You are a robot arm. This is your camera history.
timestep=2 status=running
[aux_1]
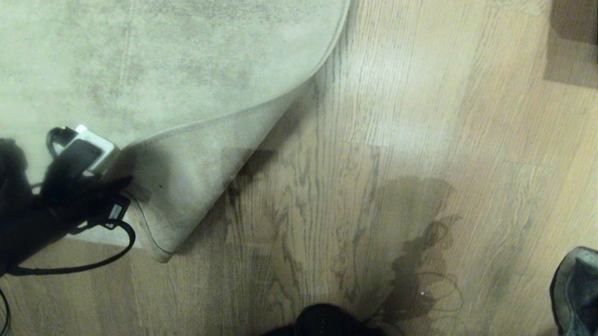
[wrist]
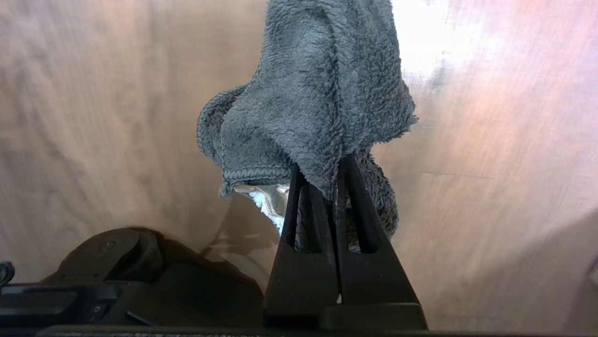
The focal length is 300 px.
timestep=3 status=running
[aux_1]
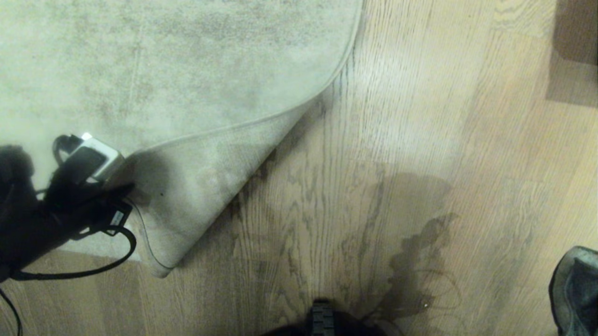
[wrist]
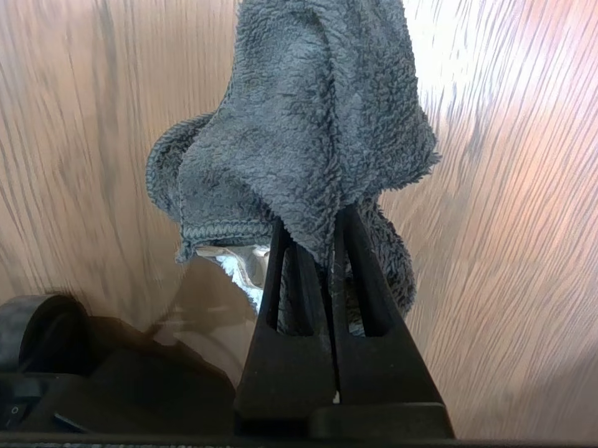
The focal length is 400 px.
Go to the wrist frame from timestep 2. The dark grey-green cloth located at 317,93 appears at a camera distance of 0.106 m.
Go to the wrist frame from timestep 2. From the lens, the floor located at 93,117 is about 0.469 m away.
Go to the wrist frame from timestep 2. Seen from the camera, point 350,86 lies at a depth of 0.107 m.
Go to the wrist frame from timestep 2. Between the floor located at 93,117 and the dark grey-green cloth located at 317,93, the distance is 0.491 m.
